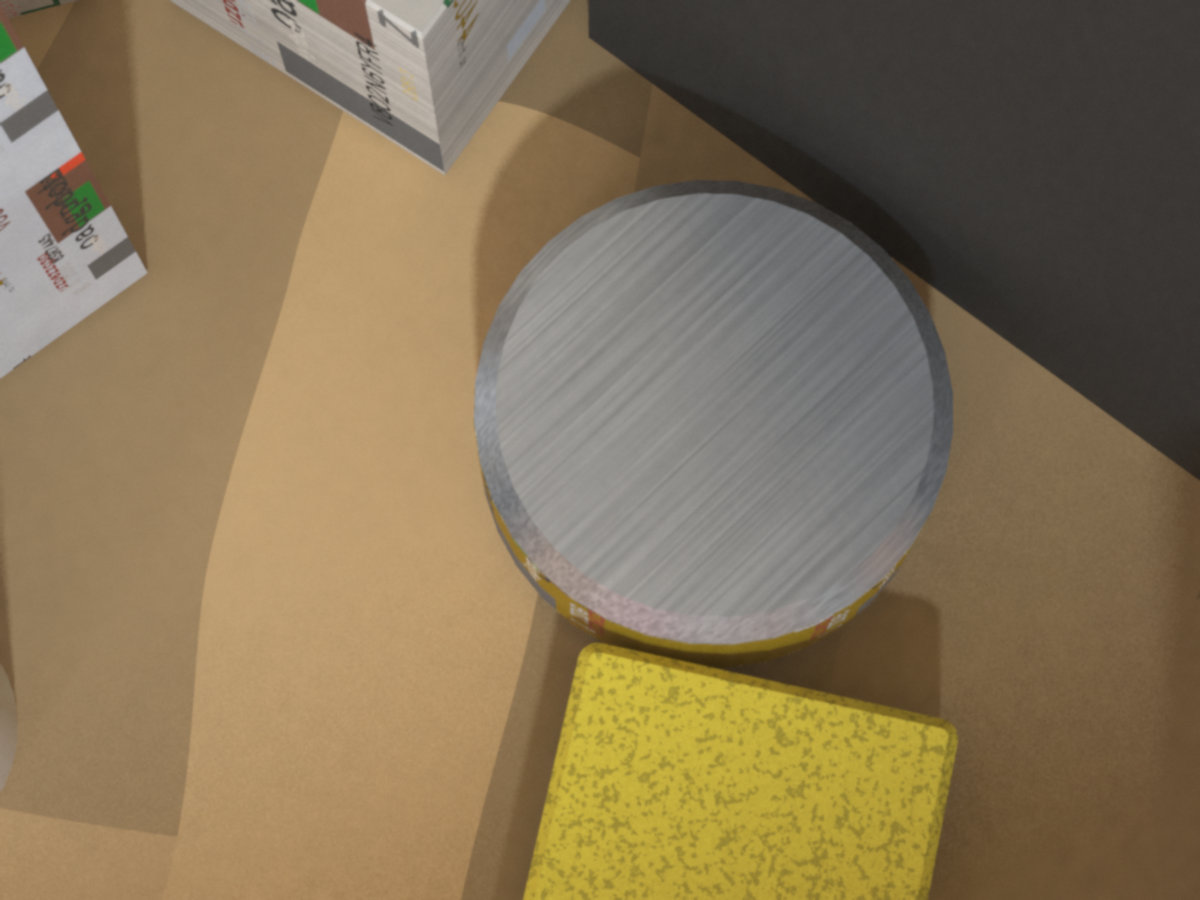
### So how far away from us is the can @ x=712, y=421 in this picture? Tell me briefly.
0.457 metres.

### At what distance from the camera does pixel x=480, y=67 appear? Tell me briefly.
Somewhere near 0.482 metres.

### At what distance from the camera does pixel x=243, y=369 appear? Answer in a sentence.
Pixel x=243, y=369 sits about 0.495 metres away.

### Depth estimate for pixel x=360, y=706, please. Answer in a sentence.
Its depth is about 0.480 metres.

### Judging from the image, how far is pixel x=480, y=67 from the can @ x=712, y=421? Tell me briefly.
~0.082 metres

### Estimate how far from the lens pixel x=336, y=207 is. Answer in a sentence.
It's 0.503 metres away.

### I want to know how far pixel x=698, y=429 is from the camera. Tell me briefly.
0.457 metres or so.

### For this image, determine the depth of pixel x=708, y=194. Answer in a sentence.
The depth is 0.467 metres.

